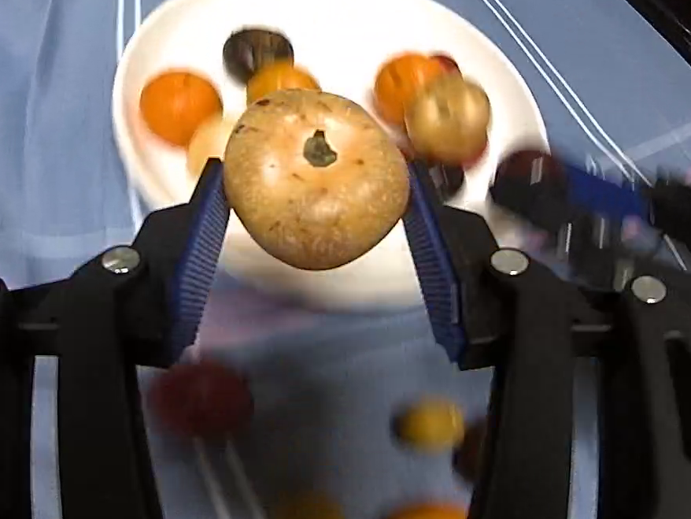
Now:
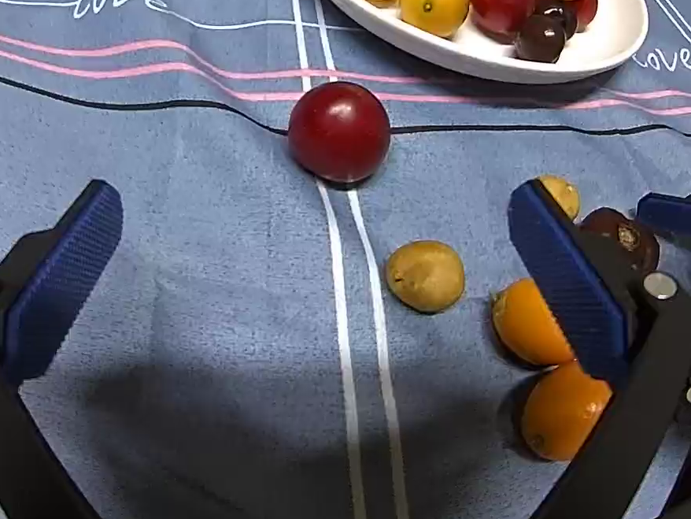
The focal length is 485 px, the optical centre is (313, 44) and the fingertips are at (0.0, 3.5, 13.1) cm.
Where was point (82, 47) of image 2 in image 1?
out of view
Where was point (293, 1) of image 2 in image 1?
[132, 202]
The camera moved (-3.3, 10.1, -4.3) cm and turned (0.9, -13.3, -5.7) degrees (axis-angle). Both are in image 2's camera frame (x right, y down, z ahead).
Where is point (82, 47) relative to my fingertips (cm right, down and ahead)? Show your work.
In image 1: out of view, so can't triangulate
Depth by eye ≈ 23.5 cm
Right of the camera ≈ -12.2 cm
Down from the camera ≈ 0.1 cm
Offset = (right, down, depth) − fingertips = (-12.2, 0.1, 23.5) − (0.0, 3.5, 13.1) = (-12.2, -3.4, 10.4) cm
Between the fingers? no
